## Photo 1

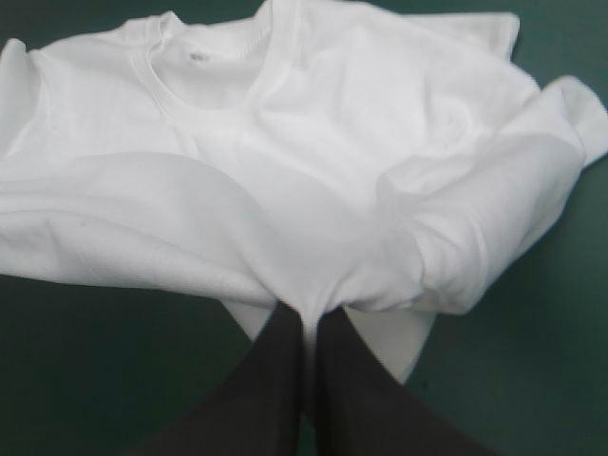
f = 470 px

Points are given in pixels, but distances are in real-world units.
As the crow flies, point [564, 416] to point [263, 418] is 24 cm.
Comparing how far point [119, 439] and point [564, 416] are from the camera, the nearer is point [564, 416].
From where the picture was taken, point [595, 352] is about 24 cm away.
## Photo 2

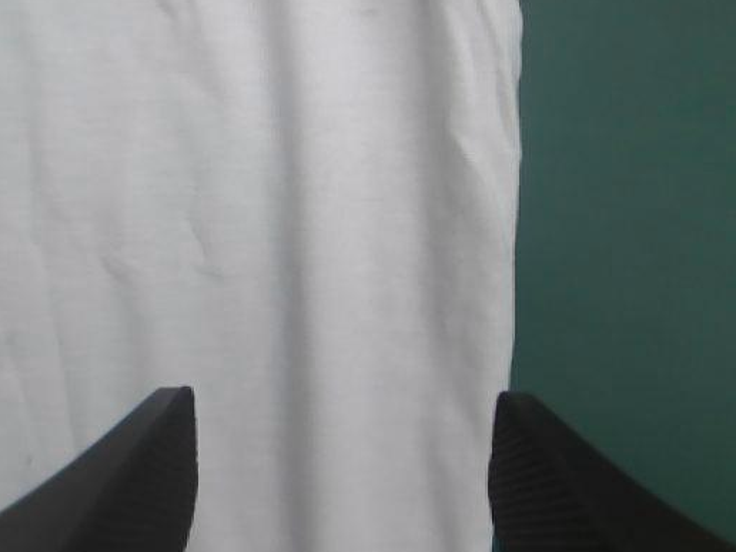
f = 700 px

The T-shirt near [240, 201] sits 21 cm from the camera.
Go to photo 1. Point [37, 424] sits 43 cm from the camera.
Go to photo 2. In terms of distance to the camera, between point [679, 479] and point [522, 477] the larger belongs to point [679, 479].
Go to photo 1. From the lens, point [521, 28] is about 29 cm away.
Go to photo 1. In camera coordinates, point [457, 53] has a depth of 28 cm.
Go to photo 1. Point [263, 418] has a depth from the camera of 7 cm.
